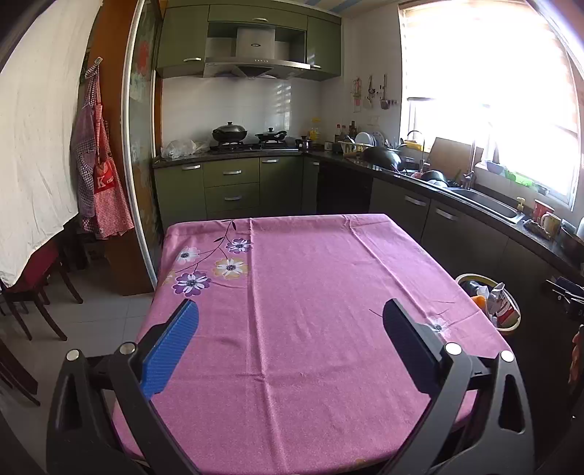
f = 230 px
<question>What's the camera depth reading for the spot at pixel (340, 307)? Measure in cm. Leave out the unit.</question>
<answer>33.7</answer>
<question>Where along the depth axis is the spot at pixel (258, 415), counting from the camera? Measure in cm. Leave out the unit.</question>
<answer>18.1</answer>
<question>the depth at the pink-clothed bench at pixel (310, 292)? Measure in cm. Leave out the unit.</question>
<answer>36.8</answer>
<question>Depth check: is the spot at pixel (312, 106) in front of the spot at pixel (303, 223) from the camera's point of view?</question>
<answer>no</answer>
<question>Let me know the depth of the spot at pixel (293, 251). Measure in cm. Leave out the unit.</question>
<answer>48.6</answer>
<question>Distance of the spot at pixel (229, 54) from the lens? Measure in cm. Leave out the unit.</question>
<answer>152.8</answer>
